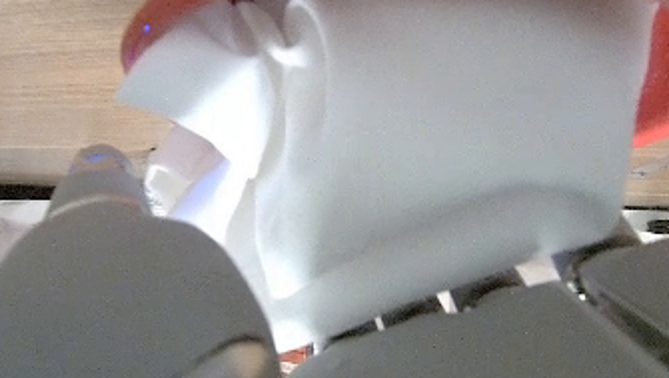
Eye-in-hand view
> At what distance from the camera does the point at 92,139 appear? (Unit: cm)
about 44.6 cm
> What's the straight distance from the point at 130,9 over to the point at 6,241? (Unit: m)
about 0.890 m
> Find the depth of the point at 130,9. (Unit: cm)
about 19.5 cm
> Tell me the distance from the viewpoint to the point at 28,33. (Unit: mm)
about 224 mm
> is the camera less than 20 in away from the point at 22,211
no
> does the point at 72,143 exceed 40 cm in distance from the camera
yes
